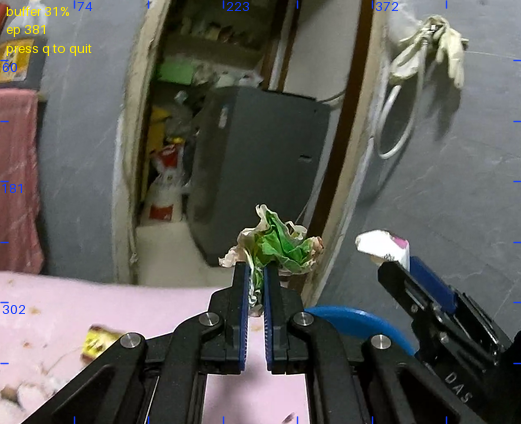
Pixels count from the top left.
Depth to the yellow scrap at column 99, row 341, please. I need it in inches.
7.4

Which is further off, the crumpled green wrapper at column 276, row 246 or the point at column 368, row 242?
point at column 368, row 242

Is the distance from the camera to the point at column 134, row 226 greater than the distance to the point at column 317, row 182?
No.

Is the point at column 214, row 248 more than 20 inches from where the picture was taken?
Yes.

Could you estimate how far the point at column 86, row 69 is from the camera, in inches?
16.3

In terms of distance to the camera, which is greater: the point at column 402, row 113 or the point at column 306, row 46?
point at column 306, row 46

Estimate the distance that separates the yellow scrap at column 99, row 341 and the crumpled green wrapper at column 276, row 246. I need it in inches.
8.4

